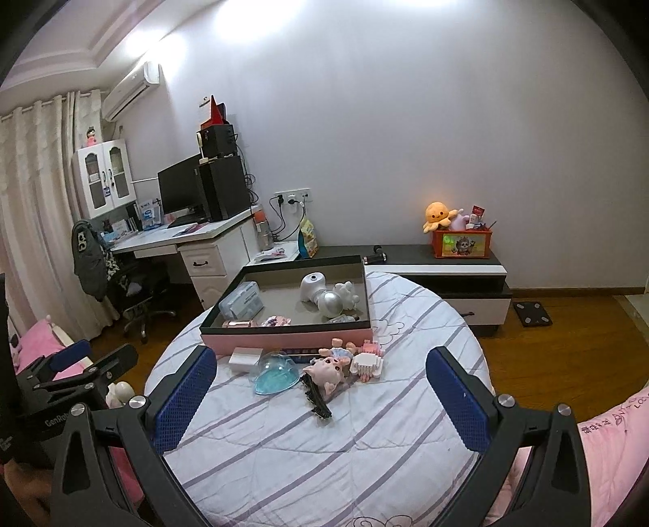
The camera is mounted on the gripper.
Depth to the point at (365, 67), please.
1.024 m

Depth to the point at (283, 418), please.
0.276 m

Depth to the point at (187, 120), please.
1.433 m

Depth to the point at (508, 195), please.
1.129 m

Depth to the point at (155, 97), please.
1.378 m

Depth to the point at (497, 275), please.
1.029 m

